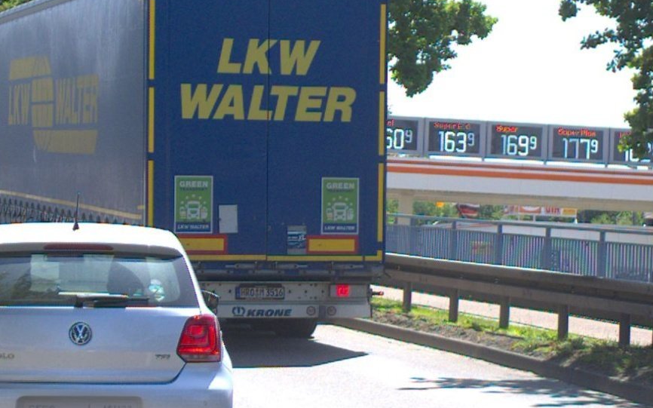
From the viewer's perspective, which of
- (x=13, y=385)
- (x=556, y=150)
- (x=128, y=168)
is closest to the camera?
(x=13, y=385)

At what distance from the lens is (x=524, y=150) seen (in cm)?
6902

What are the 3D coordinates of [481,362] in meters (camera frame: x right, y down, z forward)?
(1.51, 1.53, 25.30)

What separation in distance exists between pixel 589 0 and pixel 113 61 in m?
7.25

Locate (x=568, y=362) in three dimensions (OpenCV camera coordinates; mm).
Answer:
(2214, 1442, 23843)

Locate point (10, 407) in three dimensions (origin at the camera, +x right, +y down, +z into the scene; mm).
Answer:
(-1582, 1012, 12881)

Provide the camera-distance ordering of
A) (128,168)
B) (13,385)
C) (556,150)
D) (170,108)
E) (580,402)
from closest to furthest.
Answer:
(13,385) < (580,402) < (170,108) < (128,168) < (556,150)

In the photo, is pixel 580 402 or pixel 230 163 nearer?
pixel 580 402

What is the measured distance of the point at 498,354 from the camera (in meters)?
26.2

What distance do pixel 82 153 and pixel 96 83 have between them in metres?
1.32

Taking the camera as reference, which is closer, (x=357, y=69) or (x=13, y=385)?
(x=13, y=385)

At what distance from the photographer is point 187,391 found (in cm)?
1303

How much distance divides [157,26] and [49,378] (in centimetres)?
1400

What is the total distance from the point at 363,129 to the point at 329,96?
49 centimetres

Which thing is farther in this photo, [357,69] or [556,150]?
[556,150]

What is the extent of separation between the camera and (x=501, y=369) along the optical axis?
80.2 feet

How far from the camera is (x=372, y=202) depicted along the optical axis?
26.6 m

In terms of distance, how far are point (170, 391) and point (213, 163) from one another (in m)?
13.3

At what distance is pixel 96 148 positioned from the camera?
102ft

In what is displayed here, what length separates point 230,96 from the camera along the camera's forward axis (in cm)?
2622

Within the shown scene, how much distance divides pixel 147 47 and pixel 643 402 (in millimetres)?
8513

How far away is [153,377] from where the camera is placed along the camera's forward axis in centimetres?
1304

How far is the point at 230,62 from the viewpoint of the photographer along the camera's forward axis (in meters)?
26.2
